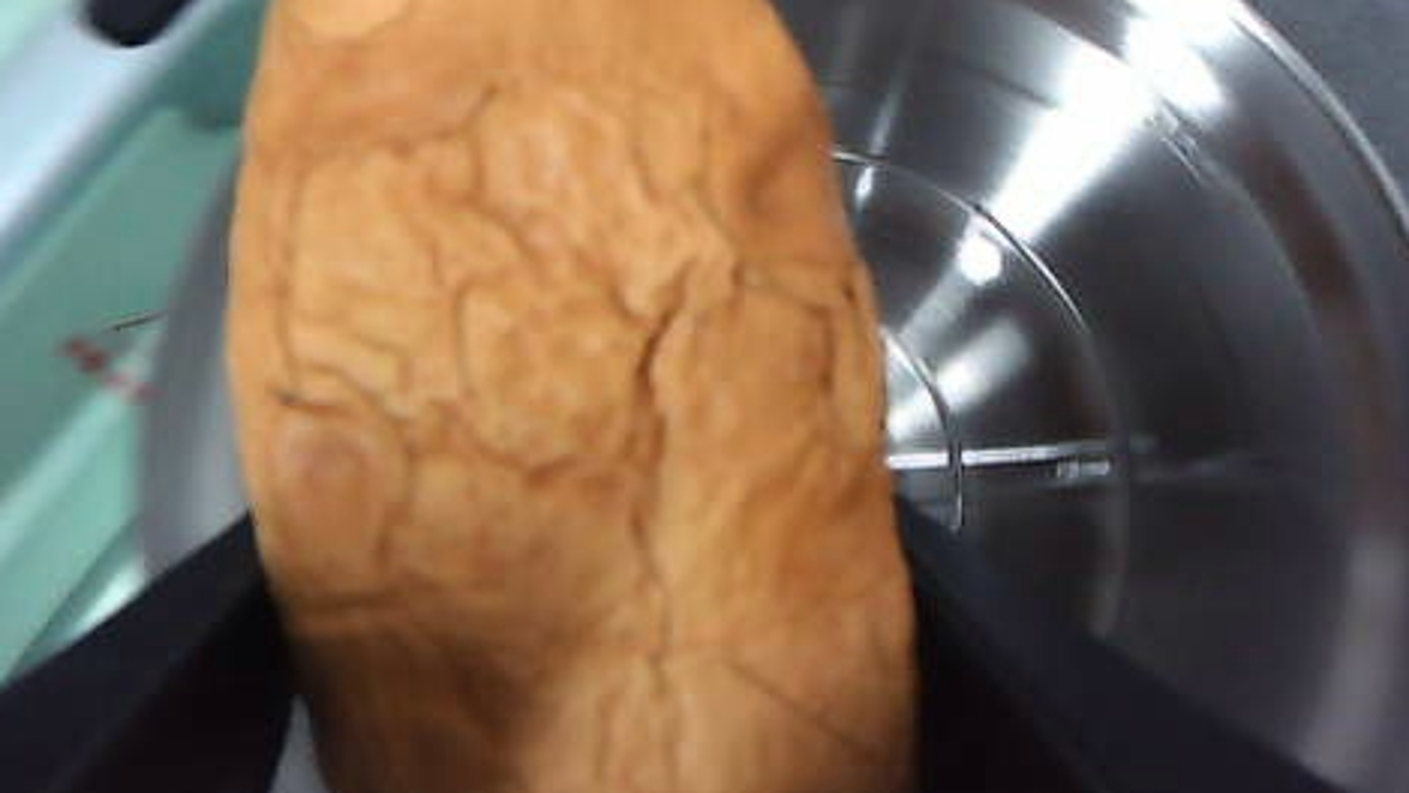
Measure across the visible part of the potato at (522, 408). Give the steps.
Actual size ≈ 4.8 cm
Edges: (237, 444), (881, 365)
Size in pixels = sqrt((881 - 237)^2 + (444 - 365)^2) = 649 px
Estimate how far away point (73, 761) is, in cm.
7.8
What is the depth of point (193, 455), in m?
0.170
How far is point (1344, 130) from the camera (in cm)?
15.6
